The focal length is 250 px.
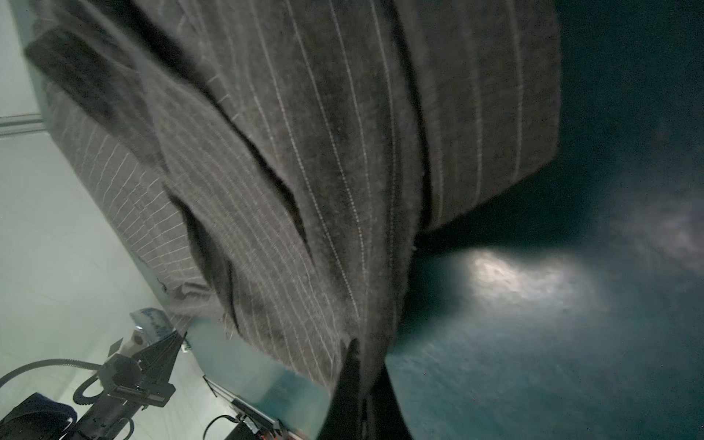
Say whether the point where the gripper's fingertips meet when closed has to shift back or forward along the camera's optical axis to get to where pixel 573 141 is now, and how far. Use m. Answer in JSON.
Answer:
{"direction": "back", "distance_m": 0.022}

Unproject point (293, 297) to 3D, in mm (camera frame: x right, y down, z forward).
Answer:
(-43, 54, 171)

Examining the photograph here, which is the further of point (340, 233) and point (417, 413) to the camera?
point (417, 413)

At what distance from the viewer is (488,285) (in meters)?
0.104

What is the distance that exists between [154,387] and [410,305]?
54.0 cm

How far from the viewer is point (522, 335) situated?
0.340ft

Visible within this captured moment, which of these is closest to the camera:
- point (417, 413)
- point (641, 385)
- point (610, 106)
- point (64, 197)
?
point (610, 106)

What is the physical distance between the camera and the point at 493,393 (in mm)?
124

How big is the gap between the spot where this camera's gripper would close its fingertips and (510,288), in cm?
6.7

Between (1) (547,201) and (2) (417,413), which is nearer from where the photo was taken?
(1) (547,201)

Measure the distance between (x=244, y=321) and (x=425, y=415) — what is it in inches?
6.53

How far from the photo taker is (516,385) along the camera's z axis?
0.114 meters

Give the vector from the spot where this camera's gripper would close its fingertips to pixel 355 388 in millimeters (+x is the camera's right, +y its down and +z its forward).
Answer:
(1, -5, -25)

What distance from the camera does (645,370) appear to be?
0.083 m

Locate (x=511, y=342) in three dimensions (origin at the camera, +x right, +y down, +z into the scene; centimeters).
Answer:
(6.8, 5.2, 10.8)

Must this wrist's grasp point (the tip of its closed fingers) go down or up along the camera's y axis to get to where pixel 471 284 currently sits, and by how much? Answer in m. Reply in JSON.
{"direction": "up", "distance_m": 0.022}

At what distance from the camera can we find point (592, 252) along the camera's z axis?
80 millimetres

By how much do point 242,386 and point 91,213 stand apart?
1.848 ft

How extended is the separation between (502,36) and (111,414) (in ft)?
2.050

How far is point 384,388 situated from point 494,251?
0.208ft

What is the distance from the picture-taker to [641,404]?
0.287 ft

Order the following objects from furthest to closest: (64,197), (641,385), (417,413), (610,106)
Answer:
(64,197) → (417,413) → (641,385) → (610,106)

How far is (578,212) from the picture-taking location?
7.8cm

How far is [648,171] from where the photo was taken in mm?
66

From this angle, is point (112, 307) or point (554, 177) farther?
point (112, 307)

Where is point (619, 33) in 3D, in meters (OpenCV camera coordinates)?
(0.064, -0.042, 0.060)
